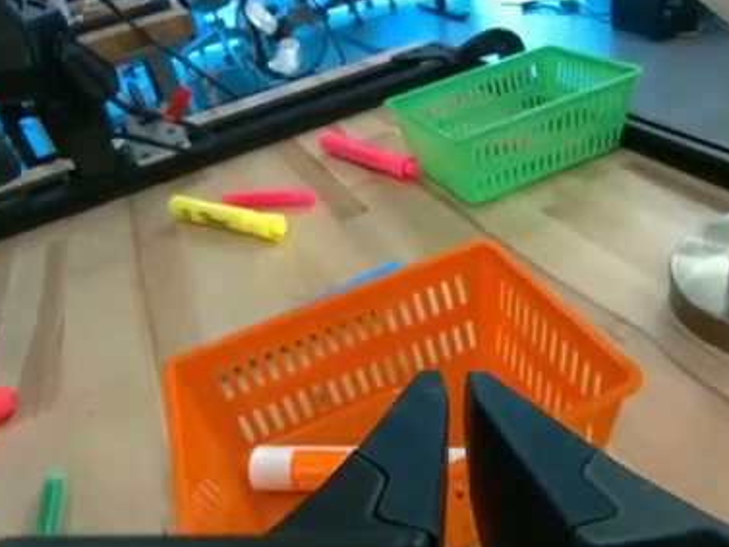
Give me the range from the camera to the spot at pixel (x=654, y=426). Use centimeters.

Approximately 24.8 centimeters.

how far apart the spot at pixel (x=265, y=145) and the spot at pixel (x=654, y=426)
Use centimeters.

Estimated: 46.6 centimeters.

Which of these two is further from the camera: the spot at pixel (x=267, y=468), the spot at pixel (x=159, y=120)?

That would be the spot at pixel (x=159, y=120).

